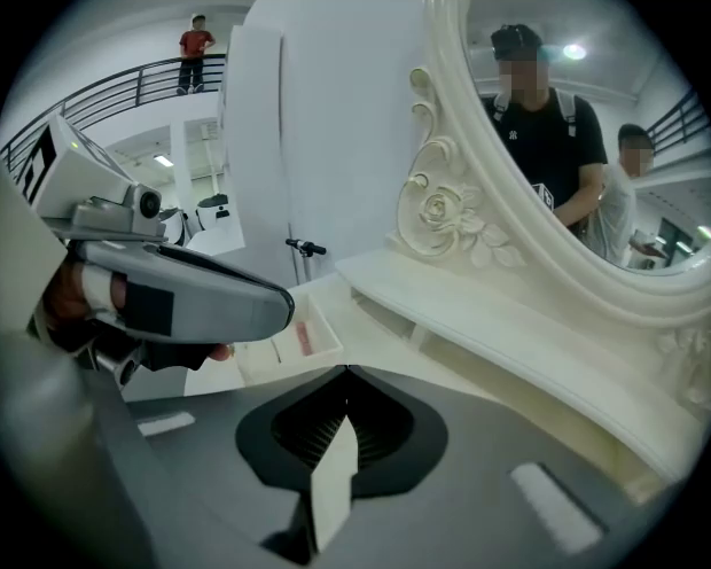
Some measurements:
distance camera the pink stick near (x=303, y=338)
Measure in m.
Roughly 0.262 m.

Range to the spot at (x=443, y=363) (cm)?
Somewhere near 22.0 cm.

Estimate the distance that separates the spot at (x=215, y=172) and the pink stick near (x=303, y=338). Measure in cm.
Around 495.9 cm.

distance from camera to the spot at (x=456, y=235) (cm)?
About 23.0 cm from the camera.

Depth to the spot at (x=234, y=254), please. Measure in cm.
The spot at (x=234, y=254) sits about 73.9 cm away.

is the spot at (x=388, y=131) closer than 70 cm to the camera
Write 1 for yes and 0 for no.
1

